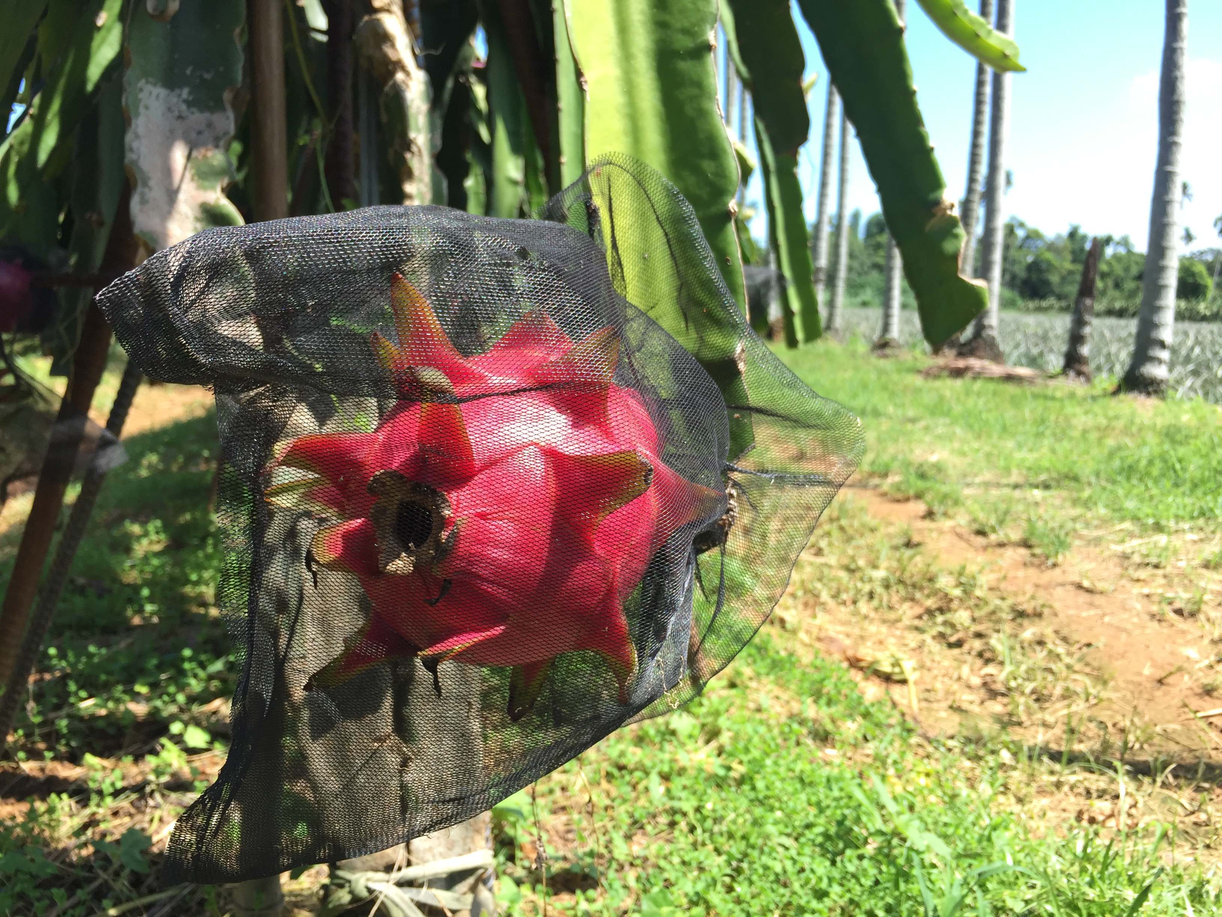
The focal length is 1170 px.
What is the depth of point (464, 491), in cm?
31.1
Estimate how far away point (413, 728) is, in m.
0.35
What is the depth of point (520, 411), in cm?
31.9
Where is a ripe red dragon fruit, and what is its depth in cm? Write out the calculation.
Position in the image: (494, 501)
Endpoints: (270, 501), (721, 494)
Apparent size = √((721 - 270)² + (501 - 494)²) = 451 px
Physical size ≈ 12.3 cm
Depth = focal length · physical size / apparent size = 1170 · 12.3 / 451 = 31.9 cm
